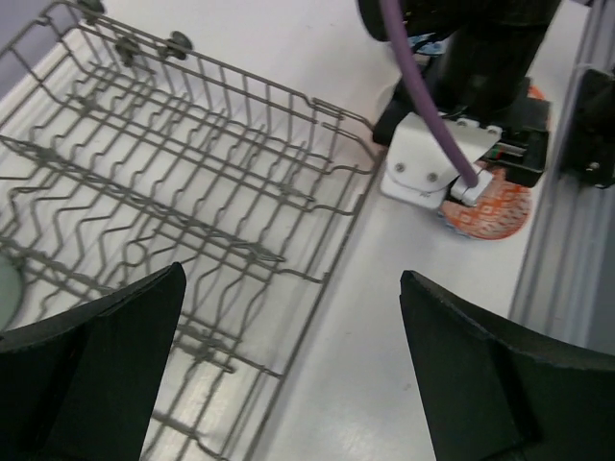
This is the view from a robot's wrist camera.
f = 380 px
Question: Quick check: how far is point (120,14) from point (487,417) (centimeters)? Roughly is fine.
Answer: 68 centimeters.

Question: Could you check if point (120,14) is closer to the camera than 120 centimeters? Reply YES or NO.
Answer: YES.

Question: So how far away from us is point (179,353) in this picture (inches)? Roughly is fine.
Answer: 16 inches.

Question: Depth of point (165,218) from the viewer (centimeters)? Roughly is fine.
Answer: 45 centimeters.

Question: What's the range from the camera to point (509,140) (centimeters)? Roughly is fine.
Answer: 25 centimeters.

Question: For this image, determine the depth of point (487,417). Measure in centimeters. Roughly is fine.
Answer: 8 centimeters.

